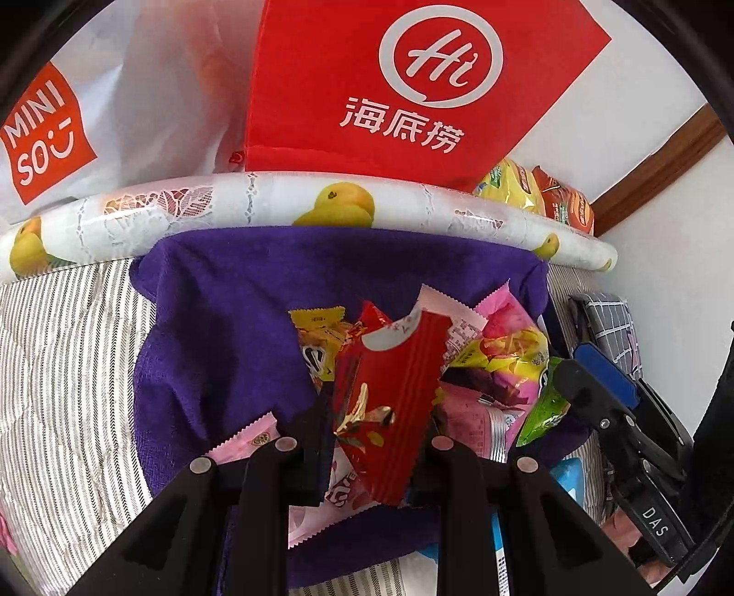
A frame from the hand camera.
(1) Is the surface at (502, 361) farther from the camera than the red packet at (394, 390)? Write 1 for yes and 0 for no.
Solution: 1
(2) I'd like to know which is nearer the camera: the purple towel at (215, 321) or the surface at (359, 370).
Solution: surface at (359, 370)
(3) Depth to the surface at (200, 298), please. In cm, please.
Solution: 14.9
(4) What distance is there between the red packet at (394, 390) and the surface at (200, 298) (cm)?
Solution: 13.6
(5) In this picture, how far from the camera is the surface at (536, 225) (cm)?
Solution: 24.3
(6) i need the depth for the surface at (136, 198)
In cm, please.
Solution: 11.8
